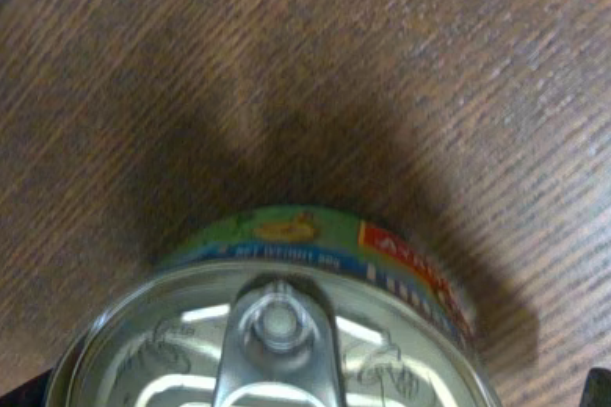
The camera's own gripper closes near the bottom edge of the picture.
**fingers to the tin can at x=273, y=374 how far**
I estimate 2.6 cm.

